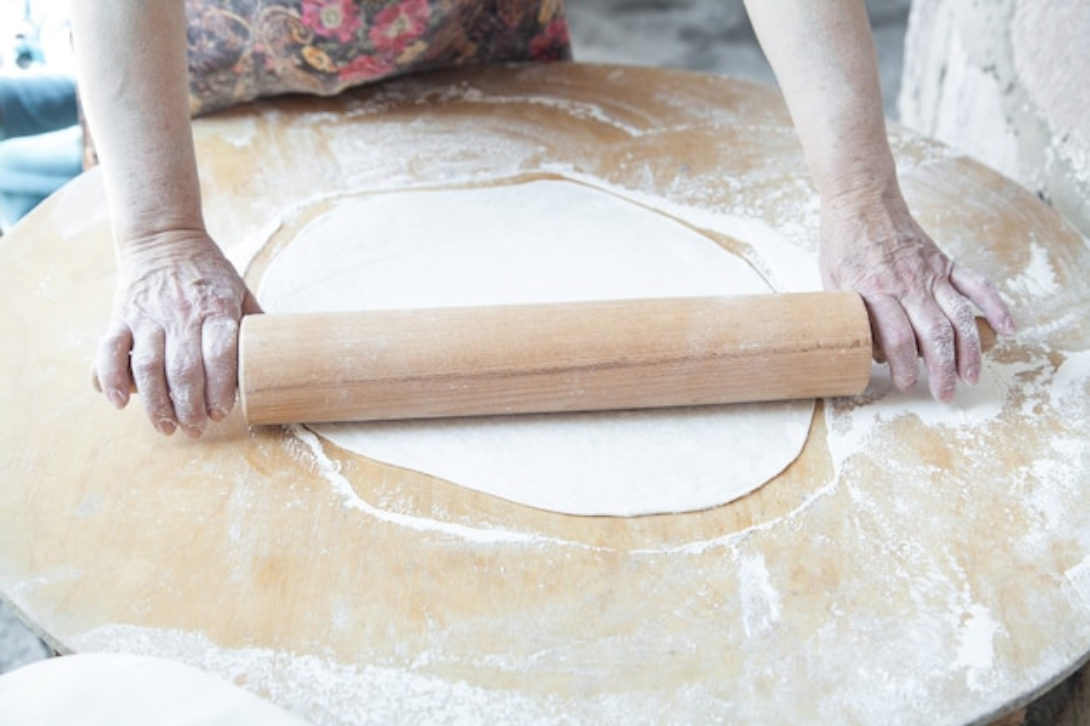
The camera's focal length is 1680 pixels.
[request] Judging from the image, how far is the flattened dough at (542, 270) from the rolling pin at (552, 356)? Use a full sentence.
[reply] The direct distance between the flattened dough at (542, 270) and the rolling pin at (552, 356) works out to 0.153 meters.
